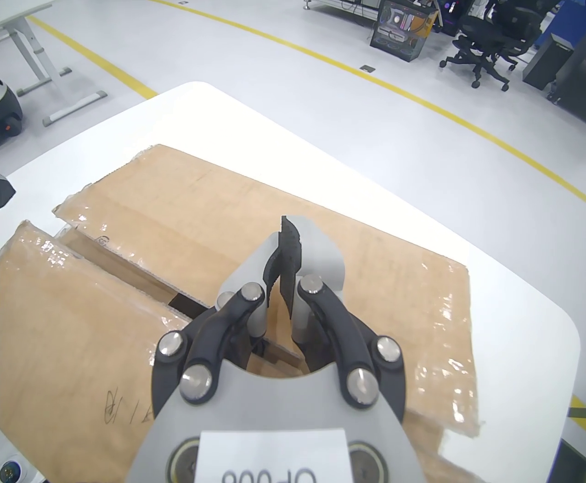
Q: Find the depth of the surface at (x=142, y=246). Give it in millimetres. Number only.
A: 156
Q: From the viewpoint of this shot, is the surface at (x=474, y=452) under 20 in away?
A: Yes
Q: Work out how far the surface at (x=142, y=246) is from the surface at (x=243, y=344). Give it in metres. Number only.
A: 0.124
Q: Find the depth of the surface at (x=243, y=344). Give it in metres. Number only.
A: 0.081
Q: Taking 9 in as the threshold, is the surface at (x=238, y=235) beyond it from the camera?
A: No
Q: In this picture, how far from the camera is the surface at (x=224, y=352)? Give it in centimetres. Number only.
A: 6.7
